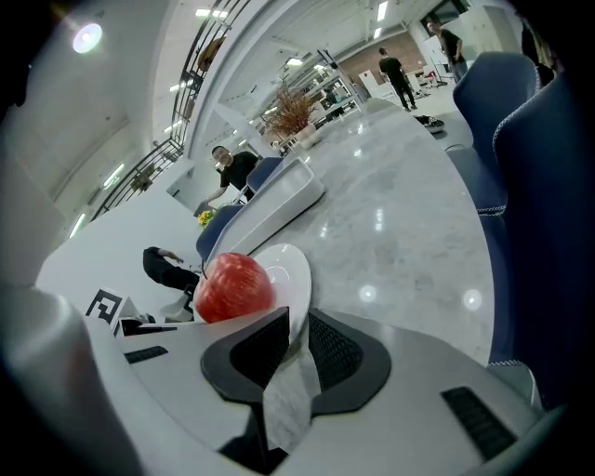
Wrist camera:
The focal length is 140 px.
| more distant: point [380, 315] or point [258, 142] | Point [258, 142]. |
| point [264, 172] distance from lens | 80 centimetres. |
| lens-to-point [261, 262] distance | 19 centimetres. |
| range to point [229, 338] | 6 centimetres. |
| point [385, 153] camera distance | 18 centimetres. |
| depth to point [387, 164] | 16 centimetres. |
